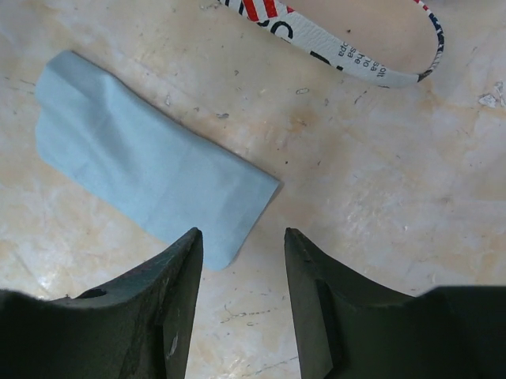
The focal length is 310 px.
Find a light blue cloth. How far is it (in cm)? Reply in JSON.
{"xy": [175, 181], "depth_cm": 17.5}
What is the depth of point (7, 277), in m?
0.210
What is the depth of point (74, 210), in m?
0.190
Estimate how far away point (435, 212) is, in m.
0.157
